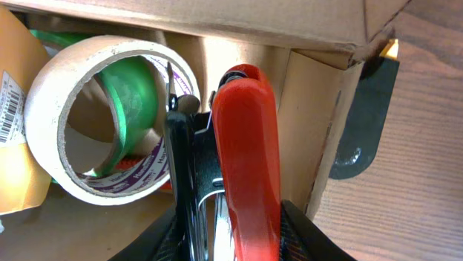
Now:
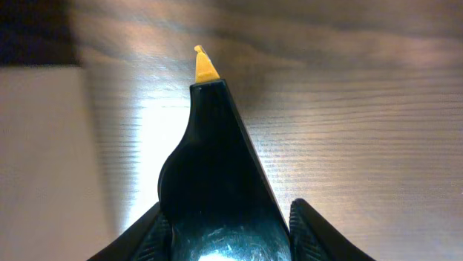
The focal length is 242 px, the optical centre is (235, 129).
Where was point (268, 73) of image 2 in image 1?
[439, 80]
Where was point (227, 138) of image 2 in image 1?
moved
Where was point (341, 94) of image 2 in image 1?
out of view
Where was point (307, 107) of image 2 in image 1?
[462, 114]
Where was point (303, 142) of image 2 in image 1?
[446, 144]
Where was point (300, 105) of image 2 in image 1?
[457, 112]
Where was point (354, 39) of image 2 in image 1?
out of view
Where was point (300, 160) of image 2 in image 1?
[438, 159]
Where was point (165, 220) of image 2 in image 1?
on the gripper
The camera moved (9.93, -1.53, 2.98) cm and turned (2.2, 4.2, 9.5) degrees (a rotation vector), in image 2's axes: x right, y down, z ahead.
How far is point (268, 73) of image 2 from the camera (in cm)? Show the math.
Same point in image 1: (439, 80)
Lens distortion: small
Without the rotation = (439, 80) rotated by (-2.2, -4.2, -9.5) degrees = (400, 63)
Disparity in x = 400 - 268 = 132 px
Pixels from centre = 400 - 235 = 165 px
Depth = (focal length * move right - pixels from centre * move ahead) / disparity = (242 * 9.93 - 165 * 2.98) / 132 = (2403.06 - 491.7) / 132 = 1911.36 / 132 = 14.5 cm
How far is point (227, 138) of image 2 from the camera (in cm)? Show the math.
Same point in image 1: it moved, so can't triangulate
Depth by eye ≈ 8.0 cm
